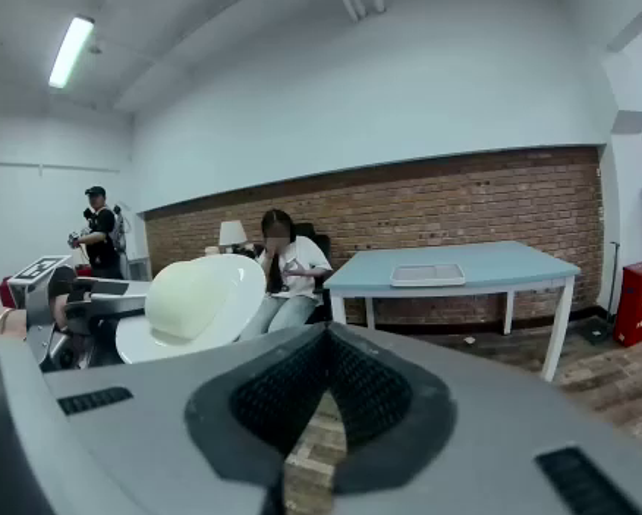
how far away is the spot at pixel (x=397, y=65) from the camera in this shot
About 1.26 m.
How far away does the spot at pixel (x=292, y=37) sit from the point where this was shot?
About 1.49 m.
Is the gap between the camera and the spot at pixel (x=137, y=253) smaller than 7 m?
Yes.
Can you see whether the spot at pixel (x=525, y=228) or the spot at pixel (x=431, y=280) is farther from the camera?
The spot at pixel (x=525, y=228).
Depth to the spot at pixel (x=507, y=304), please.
About 1.39 m.
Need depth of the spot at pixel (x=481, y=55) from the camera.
About 0.99 m.
